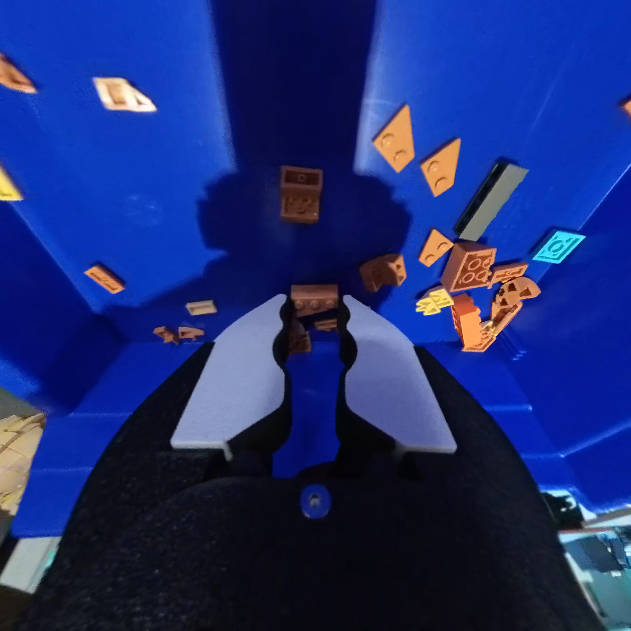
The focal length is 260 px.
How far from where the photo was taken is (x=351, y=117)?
95mm

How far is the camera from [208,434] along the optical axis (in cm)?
6.4

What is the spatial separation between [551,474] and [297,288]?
166mm

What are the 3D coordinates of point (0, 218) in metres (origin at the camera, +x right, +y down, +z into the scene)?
(-0.130, -0.040, 0.109)

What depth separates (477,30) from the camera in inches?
3.18

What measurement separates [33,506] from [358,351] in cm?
16.6

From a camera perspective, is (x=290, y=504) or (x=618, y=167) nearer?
(x=290, y=504)

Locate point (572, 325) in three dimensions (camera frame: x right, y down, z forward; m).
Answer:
(0.132, 0.005, 0.136)

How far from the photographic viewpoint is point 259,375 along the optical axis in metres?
0.082

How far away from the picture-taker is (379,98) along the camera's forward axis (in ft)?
0.301

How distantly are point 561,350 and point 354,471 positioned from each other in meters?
0.128

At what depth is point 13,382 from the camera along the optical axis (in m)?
0.122

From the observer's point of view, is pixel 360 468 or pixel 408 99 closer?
pixel 408 99

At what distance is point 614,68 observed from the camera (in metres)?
0.088

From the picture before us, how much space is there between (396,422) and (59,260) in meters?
0.170

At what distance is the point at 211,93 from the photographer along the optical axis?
89 millimetres

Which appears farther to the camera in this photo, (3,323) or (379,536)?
(3,323)

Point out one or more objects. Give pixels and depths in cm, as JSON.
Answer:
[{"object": "blue bin", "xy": [136, 204], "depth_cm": 11.4}, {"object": "brown studded brick", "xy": [315, 300], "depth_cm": 13.4}]
